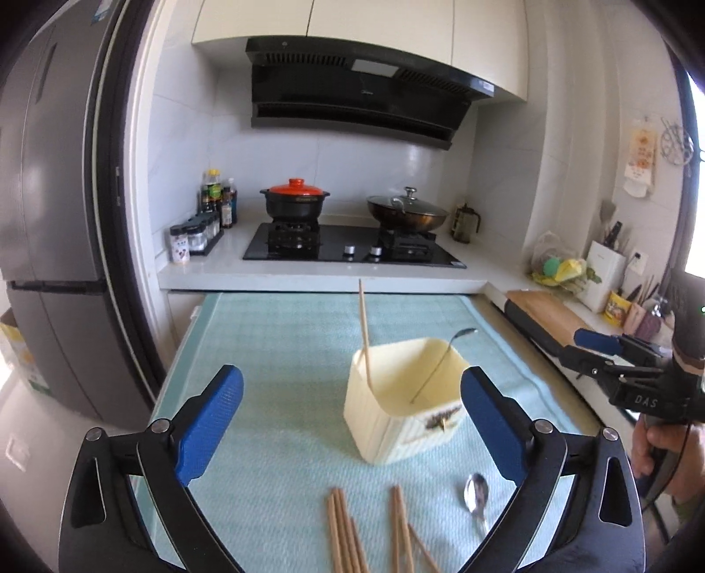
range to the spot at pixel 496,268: 0.968 m
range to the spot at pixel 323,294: 0.749 m
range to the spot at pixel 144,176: 0.494 m
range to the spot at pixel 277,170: 1.101 m
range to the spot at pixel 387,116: 0.951 m
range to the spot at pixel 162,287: 0.657 m
